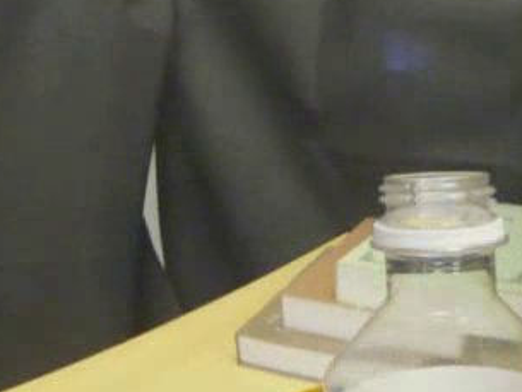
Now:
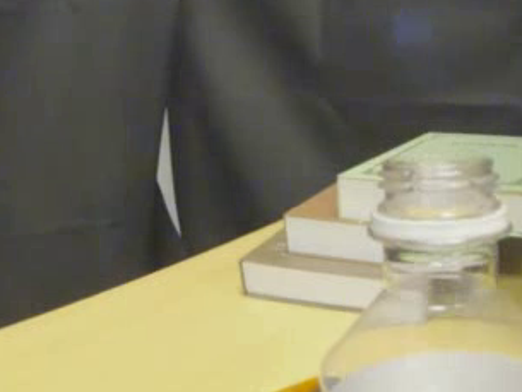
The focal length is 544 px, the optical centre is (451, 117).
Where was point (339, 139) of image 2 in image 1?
[334, 192]
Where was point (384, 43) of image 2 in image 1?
[381, 93]
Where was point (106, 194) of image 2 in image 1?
[91, 232]
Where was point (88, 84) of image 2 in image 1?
[76, 118]
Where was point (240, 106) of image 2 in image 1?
[230, 145]
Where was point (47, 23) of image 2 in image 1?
[35, 54]
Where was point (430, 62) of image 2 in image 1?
[428, 116]
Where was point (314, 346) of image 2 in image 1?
out of view
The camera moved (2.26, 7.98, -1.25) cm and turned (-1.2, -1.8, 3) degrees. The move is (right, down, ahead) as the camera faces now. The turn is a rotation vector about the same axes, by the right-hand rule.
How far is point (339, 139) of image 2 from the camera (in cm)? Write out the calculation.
Match in image 1: (334, 192)
Lens distortion: too large to triangulate
Estimated depth ≈ 93.1 cm
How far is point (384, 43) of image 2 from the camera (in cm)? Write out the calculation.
Match in image 1: (381, 93)
Lens distortion: too large to triangulate
Estimated depth ≈ 86.4 cm
